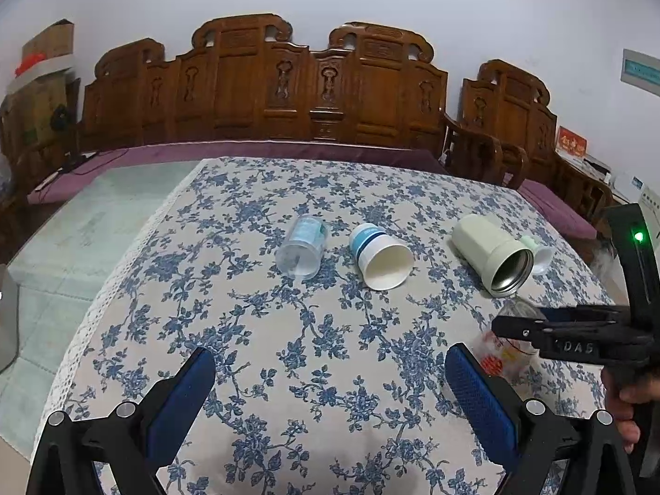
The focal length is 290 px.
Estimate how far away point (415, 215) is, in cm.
56.4
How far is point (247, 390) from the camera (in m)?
0.256
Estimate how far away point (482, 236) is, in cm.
39.8
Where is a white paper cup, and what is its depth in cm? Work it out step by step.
Pixel: (384, 260)
Opposite edges: (362, 275), (393, 237)
Apparent size = √((393 - 362)² + (275 - 237)²) = 49 px
Actual size ≈ 6.4 cm
Depth = focal length × actual size / apparent size = 290 × 6.4 / 49 = 37.9 cm
